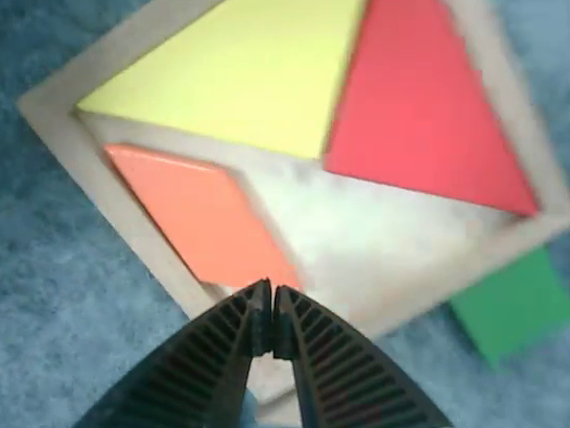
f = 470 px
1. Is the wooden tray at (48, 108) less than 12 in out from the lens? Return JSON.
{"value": true}
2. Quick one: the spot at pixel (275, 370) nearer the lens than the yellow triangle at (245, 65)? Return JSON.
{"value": false}
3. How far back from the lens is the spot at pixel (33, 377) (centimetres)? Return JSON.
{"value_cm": 17.1}
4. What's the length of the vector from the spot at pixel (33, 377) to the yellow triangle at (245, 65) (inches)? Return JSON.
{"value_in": 5.2}
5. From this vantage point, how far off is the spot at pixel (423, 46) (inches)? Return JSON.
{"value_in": 5.2}
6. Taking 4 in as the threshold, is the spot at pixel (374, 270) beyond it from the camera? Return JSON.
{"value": true}
